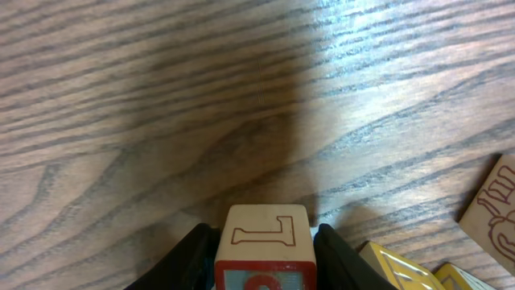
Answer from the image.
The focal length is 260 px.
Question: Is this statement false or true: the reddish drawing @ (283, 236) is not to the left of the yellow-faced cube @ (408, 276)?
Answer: False.

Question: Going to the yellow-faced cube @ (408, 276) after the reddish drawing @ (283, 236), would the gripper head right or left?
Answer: Right.

